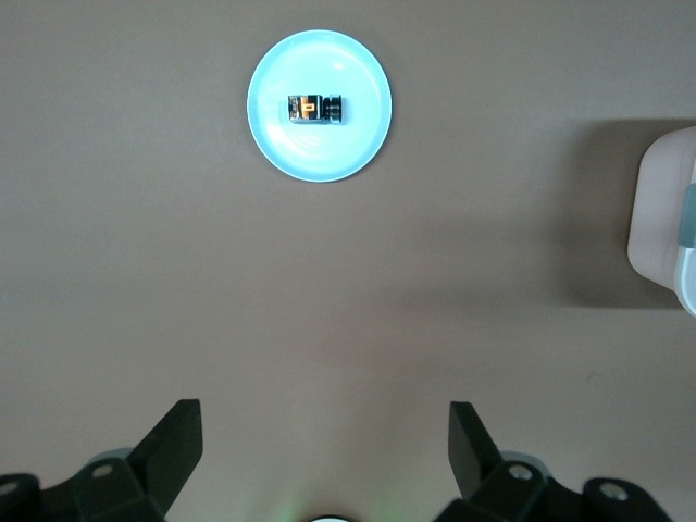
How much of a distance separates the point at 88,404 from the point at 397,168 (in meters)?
0.598

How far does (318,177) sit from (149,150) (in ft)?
0.775

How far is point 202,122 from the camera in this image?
0.565 metres

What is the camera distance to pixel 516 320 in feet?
2.007

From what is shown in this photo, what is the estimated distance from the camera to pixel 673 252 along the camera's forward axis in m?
0.468

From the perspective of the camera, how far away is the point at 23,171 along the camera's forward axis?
0.585 m

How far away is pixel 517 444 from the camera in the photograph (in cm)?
65.5

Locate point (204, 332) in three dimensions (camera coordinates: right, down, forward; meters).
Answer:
(-0.219, 0.099, 0.628)

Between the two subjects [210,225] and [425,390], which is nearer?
[210,225]

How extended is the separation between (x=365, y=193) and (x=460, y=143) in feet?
0.467

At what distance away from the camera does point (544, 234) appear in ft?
1.916

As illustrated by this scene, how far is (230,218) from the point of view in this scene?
591 millimetres

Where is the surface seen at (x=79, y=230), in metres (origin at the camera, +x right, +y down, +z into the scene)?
(-0.390, -0.051, 0.600)

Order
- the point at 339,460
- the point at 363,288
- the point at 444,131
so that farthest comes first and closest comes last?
the point at 339,460, the point at 363,288, the point at 444,131

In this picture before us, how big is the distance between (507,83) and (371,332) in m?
0.385

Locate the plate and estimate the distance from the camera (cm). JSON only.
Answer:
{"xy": [266, 136], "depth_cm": 55.8}

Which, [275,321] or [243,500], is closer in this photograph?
[275,321]

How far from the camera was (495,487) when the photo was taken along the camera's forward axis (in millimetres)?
99
